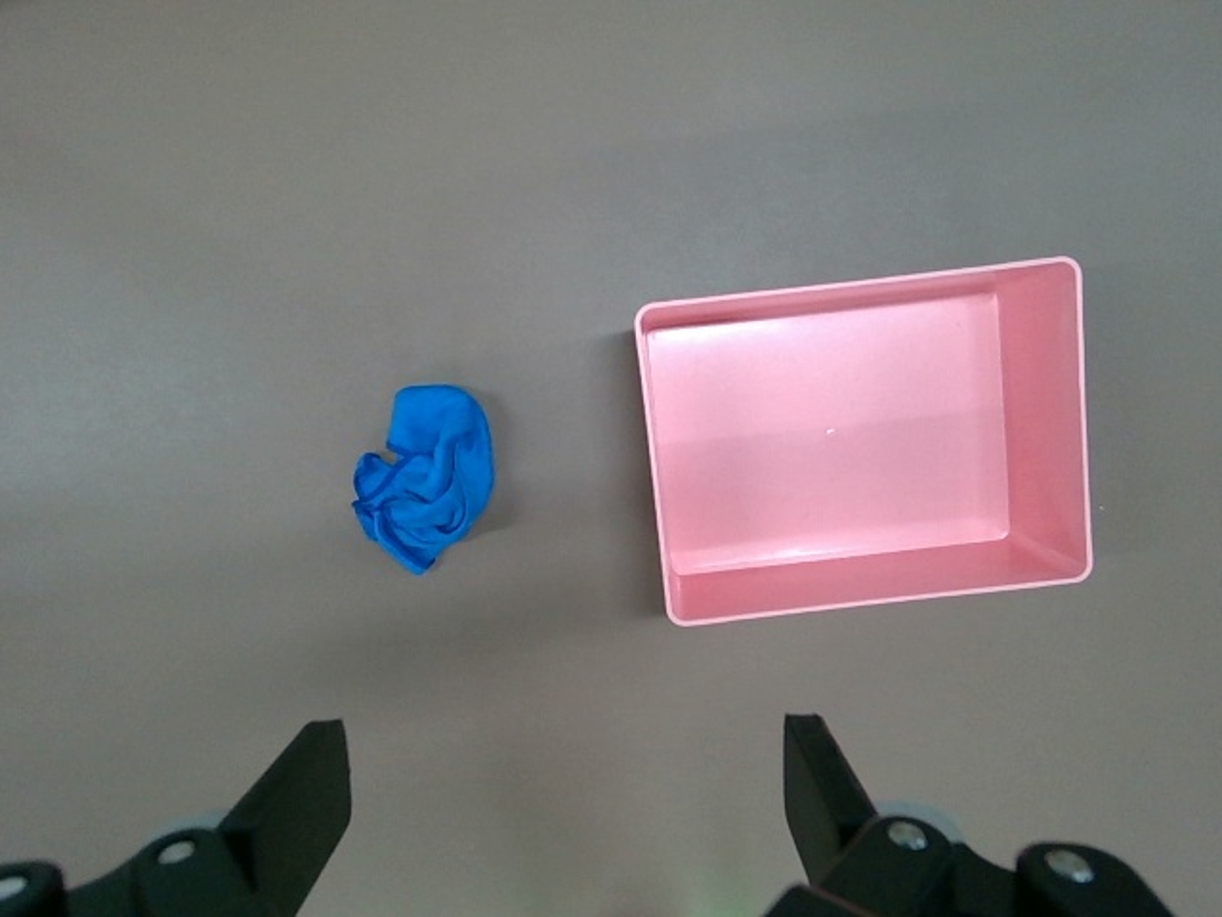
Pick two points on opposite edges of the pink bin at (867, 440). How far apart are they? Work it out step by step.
Physical size ≈ 32.9 cm
Edges: (654, 466), (1083, 418)
Size in the image = √((1083 − 654)² + (466 − 418)²) = 432 px
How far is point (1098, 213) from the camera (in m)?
0.609
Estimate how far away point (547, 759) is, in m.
0.677
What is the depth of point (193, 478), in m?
0.651
